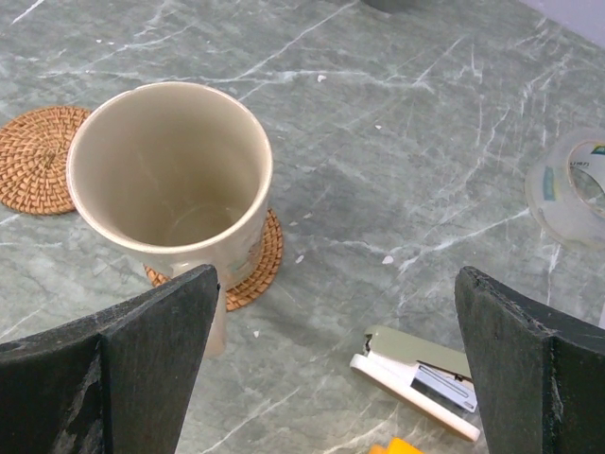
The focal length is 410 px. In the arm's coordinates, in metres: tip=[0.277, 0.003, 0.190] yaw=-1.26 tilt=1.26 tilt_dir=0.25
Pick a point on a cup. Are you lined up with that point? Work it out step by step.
Cup: at (169, 160)
Going straight down, the gripper lands at: (302, 336)
Error right in the picture ~ -0.092 m
Error up in the picture ~ 0.094 m
Picture right, in the arm's axes = (cos(yaw), sin(yaw)) = (cos(-1.26), sin(-1.26)) = (0.306, -0.952)
Picture up, in the arm's axes = (-sin(yaw), cos(yaw)) = (0.952, 0.306)
Move = error right * picture right + error up * picture up = -0.092 * (0.306, -0.952) + 0.094 * (0.952, 0.306) = (0.061, 0.116) m
New position = tip + move = (0.277, 0.003) + (0.061, 0.116) = (0.338, 0.119) m
Length of the move = sqrt(0.061**2 + 0.116**2) = 0.131 m
Lined up (within 0.02 m)? 0.131 >= 0.02, so no
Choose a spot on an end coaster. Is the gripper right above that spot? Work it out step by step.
End coaster: at (27, 147)
Going straight down, the gripper lands at: (302, 336)
Error right in the picture ~ -0.227 m
Error up in the picture ~ 0.142 m
Picture right, in the arm's axes = (cos(yaw), sin(yaw)) = (cos(-1.26), sin(-1.26)) = (0.306, -0.952)
Picture up, in the arm's axes = (-sin(yaw), cos(yaw)) = (0.952, 0.306)
Move = error right * picture right + error up * picture up = -0.227 * (0.306, -0.952) + 0.142 * (0.952, 0.306) = (0.066, 0.260) m
New position = tip + move = (0.277, 0.003) + (0.066, 0.260) = (0.343, 0.263) m
Length of the move = sqrt(0.066**2 + 0.260**2) = 0.268 m
Lined up (within 0.02 m)? 0.268 >= 0.02, so no
